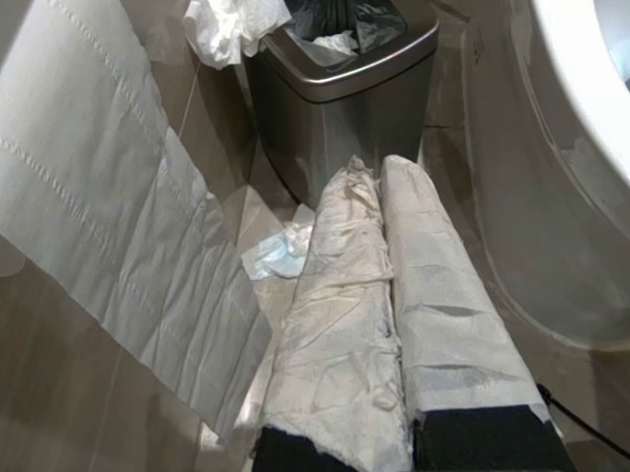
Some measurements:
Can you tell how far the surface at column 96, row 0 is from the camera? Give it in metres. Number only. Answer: 0.210
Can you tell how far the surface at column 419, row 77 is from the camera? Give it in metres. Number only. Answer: 0.666
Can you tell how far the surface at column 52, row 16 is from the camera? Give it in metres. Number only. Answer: 0.195
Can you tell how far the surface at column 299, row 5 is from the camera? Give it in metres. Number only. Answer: 0.739
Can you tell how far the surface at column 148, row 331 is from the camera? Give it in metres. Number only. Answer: 0.297
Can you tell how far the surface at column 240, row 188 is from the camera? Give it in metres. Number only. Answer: 0.880
